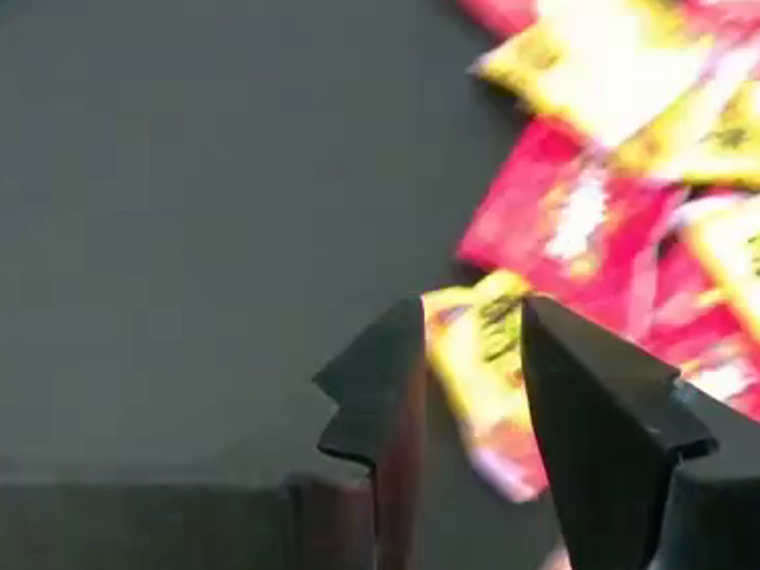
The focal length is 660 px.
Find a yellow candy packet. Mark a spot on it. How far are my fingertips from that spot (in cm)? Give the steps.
Where the fingertips would meet: pixel (473, 339), depth ~ 11.0 cm
Yellow candy packet: pixel (473, 316), depth ~ 23.3 cm
Ahead = object depth - fingertip depth = 23.3 - 11.0 = 12.3 cm
Right of the fingertips ~ 1.1 cm
Down from the fingertips ~ 1.3 cm
Distance = sqrt(ahead**2 + right**2 + down**2) = sqrt(12.3**2 + 1.1**2 + 1.3**2) = 12.4 cm
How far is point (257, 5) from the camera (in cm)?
29.0
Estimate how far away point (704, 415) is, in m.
0.066
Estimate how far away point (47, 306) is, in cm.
23.3
